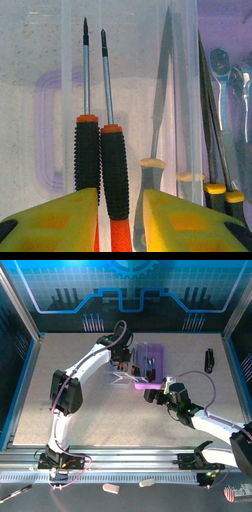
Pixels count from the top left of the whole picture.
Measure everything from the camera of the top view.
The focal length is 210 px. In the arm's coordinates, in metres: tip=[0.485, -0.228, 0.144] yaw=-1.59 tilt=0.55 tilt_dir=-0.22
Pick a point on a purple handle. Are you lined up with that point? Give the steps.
Purple handle: at (48, 134)
Where the gripper would land: (119, 196)
Error right in the image: about -0.061 m
Error up in the image: about 0.031 m
Image right, in the arm's axes = (cos(yaw), sin(yaw)) = (cos(-1.59), sin(-1.59)) = (-0.019, -1.000)
Image up, in the arm's axes = (-sin(yaw), cos(yaw)) = (1.000, -0.019)
Move = error right * image right + error up * image up = -0.061 * (-0.019, -1.000) + 0.031 * (1.000, -0.019) = (0.032, 0.060) m
New position = tip + move = (0.485, -0.228) + (0.032, 0.060) = (0.517, -0.168) m
Length of the move = sqrt(0.032^2 + 0.060^2) = 0.068 m
Lined up (within 0.02 m)? 0.068 >= 0.02, so no
